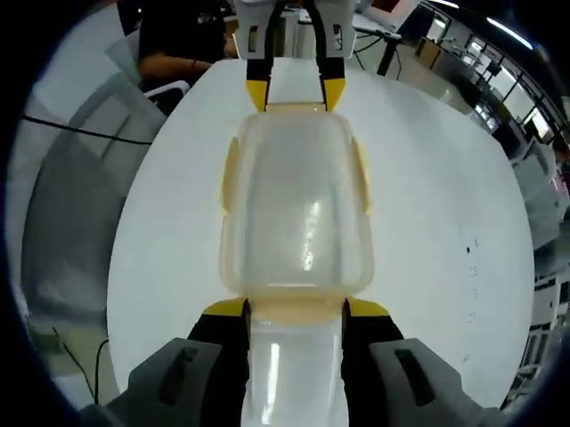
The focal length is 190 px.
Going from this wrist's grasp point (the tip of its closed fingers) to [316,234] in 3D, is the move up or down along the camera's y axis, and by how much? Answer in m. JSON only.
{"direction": "up", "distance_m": 0.039}

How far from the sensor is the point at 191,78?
0.490 meters

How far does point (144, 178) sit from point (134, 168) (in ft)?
0.156

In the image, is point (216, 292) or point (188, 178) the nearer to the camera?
point (216, 292)

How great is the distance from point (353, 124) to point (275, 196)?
21.2 centimetres

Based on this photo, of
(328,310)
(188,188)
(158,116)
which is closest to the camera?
(328,310)

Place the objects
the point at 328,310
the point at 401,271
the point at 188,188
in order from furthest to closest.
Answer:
the point at 188,188
the point at 401,271
the point at 328,310

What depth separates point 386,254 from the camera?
0.213m

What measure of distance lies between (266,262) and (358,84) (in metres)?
0.442

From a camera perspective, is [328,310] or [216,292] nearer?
[328,310]

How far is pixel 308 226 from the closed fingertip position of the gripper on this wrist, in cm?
7.1

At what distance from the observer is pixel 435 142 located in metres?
0.301

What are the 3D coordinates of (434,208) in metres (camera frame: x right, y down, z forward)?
(0.228, -0.013, 0.241)

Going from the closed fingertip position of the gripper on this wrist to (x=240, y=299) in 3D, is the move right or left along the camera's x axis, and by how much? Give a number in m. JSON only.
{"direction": "left", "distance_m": 0.043}

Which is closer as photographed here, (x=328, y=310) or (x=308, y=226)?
(x=328, y=310)

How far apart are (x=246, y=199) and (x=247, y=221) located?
0.024m

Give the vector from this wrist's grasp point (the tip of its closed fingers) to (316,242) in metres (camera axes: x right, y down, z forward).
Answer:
(0.012, -0.031, 0.049)

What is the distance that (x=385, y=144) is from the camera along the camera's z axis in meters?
0.279

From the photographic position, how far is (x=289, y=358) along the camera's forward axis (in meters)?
0.166

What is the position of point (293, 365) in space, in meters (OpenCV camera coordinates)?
(0.001, 0.166, 0.163)

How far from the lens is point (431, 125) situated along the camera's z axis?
0.324 meters

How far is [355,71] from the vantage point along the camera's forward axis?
0.383 m

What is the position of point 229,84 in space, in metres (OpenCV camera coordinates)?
(-0.139, -0.293, 0.326)

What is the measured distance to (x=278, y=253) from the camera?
17.4cm

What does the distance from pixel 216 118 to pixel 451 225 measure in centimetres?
44.7

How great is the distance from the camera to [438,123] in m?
0.336

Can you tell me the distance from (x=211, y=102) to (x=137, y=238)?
28.4 centimetres
